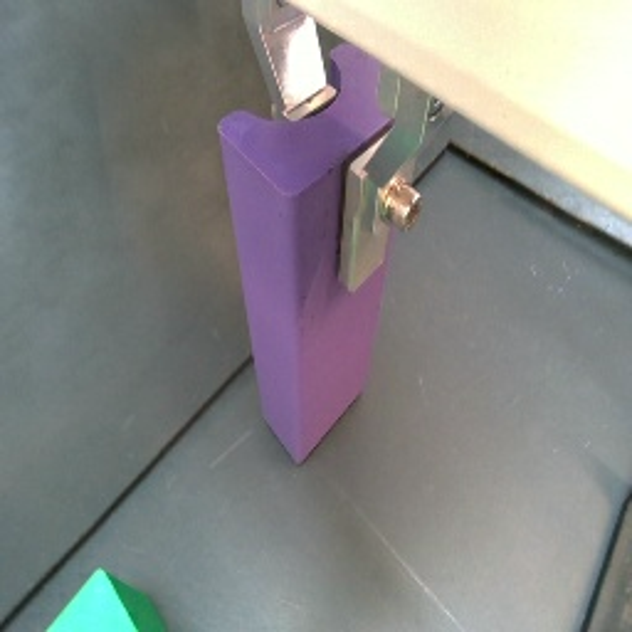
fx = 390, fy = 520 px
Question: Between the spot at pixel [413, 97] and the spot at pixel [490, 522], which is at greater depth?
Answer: Between the spot at pixel [413, 97] and the spot at pixel [490, 522], the greater distance from the camera belongs to the spot at pixel [490, 522].

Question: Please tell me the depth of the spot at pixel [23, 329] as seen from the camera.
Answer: The camera is separated from the spot at pixel [23, 329] by 19.4 centimeters.

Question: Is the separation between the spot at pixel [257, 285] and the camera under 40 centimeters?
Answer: yes

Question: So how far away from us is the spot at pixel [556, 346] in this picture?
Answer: Looking through the camera, the spot at pixel [556, 346] is about 26.3 centimeters away.

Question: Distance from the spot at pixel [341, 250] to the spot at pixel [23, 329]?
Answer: The estimated distance from the spot at pixel [341, 250] to the spot at pixel [23, 329] is 16.5 centimeters.

